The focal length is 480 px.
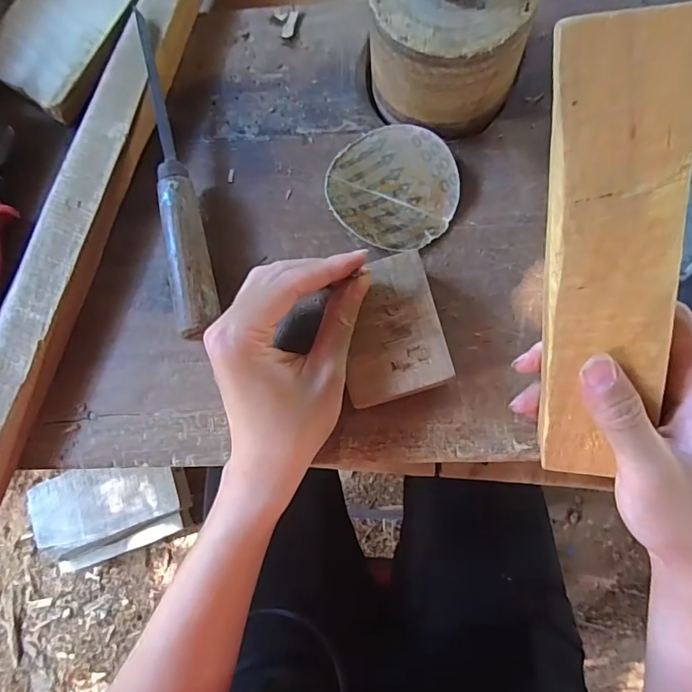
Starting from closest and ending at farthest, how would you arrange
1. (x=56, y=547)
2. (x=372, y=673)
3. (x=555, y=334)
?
(x=555, y=334)
(x=372, y=673)
(x=56, y=547)

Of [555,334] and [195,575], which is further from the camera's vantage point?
[195,575]

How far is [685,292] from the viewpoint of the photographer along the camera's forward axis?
11.90 inches

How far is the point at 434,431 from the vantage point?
31.2cm

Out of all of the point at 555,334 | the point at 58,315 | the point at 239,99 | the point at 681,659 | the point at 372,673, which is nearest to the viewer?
the point at 555,334

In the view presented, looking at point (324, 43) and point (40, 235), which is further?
point (324, 43)

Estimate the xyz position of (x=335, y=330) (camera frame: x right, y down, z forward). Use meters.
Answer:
(-0.006, -0.008, 0.273)

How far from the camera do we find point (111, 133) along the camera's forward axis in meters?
0.346

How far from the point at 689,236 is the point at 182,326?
338 millimetres

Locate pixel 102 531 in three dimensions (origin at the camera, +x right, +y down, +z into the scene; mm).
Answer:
(-520, 400, 995)

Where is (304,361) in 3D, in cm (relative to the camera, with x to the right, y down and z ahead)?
(-2.3, 0.9, 26.9)

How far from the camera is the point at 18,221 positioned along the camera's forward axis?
36.0cm

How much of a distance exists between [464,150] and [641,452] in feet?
0.771

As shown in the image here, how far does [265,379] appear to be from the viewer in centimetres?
25.3

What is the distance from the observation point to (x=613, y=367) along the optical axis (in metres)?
0.226

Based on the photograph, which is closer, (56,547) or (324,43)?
(324,43)

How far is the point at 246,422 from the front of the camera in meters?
0.260

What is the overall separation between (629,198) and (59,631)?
1382 millimetres

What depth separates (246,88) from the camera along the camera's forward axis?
0.375 metres

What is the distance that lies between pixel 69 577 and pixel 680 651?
125.3 centimetres

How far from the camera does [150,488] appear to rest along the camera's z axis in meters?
0.988

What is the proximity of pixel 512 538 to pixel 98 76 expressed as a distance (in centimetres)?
53.2

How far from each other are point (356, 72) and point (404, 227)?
0.420ft
